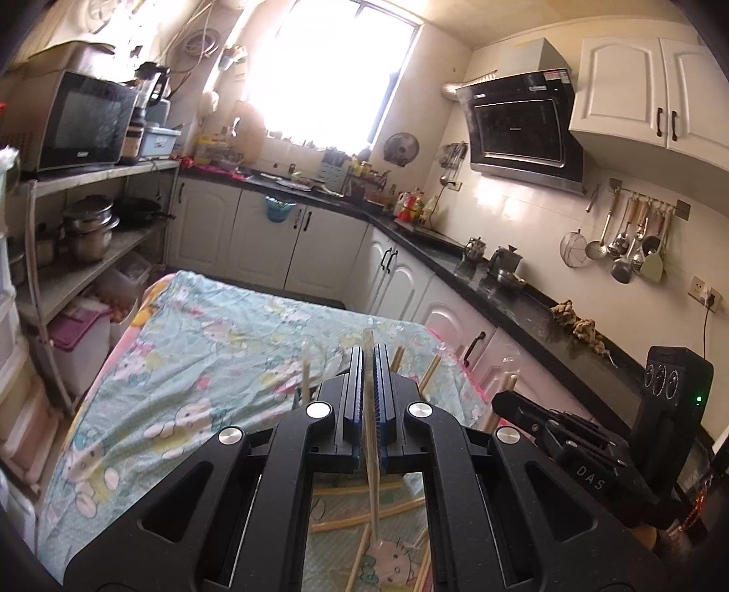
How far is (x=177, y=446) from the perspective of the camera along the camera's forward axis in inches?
10.02

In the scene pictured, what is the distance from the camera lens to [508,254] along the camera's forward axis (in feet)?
4.01

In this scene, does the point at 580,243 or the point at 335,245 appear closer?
the point at 580,243

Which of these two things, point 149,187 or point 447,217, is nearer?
point 149,187

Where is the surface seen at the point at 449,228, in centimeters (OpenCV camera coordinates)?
(60.2, -43.6, 188.7)

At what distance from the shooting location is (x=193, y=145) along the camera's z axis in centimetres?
156.0

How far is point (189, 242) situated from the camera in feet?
4.83

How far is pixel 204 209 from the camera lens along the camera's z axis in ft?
4.65

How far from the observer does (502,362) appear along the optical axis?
68.3 cm

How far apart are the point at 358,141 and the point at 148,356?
7.236 ft

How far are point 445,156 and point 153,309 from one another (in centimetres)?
223.2

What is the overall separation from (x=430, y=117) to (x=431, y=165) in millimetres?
447

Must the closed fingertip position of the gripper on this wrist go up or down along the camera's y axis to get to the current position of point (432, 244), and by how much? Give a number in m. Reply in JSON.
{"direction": "up", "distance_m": 0.271}

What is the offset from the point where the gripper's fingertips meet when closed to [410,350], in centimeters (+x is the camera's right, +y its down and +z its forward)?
(11.9, 11.7, 56.3)

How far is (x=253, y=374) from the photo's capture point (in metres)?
0.44

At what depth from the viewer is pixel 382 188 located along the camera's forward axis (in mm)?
2127

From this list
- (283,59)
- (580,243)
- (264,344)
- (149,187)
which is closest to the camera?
(264,344)

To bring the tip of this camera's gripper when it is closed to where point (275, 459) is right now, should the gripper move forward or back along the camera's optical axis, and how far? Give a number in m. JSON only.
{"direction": "back", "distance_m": 0.071}

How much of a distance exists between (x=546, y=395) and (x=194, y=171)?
73.05 inches

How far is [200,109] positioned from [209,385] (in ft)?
6.22

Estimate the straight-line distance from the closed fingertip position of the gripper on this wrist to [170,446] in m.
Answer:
0.31

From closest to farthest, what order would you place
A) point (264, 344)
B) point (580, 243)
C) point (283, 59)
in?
point (264, 344) → point (580, 243) → point (283, 59)

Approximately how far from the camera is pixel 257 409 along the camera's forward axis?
0.37m

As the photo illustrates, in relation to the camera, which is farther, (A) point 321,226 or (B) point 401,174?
(B) point 401,174

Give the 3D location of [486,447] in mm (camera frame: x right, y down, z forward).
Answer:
(37, 47, 69)

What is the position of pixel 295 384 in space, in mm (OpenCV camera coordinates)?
(-115, 160, 450)

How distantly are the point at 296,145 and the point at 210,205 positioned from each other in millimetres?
875
